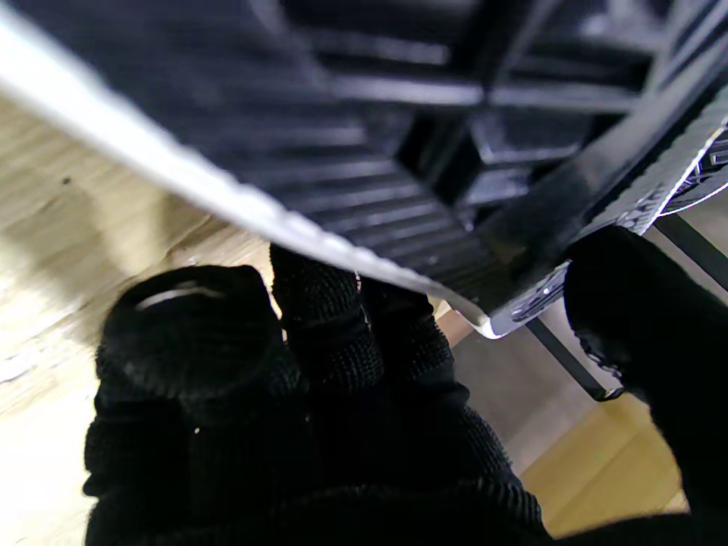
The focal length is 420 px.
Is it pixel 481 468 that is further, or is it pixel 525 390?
pixel 525 390

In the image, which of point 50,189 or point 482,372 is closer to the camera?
point 50,189

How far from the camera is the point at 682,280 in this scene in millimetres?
68

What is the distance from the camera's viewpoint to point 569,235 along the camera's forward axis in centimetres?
8.6

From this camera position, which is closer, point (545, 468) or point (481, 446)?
point (481, 446)

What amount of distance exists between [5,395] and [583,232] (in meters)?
0.142

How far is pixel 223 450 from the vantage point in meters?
0.063

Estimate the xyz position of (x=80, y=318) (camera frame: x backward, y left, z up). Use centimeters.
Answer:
(-9.6, 6.8, -1.1)

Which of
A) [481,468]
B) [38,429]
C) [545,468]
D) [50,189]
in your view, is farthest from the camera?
[545,468]

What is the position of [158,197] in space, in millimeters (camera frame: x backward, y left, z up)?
(-84, 43, 16)

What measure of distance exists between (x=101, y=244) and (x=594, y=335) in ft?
0.318

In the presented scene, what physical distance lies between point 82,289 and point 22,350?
22 millimetres

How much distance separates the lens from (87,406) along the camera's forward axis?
131 mm

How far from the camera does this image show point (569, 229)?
3.30 inches

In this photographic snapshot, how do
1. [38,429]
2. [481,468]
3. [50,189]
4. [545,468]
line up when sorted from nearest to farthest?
[50,189] → [481,468] → [38,429] → [545,468]

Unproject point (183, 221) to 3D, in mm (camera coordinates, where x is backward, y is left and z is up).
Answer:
(-93, 42, 12)

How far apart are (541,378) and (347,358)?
40.4cm

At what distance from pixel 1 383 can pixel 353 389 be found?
0.086 metres

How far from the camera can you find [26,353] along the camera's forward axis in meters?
0.094

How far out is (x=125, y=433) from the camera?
0.096m

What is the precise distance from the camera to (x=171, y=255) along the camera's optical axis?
10.0cm

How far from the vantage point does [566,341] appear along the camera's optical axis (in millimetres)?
421
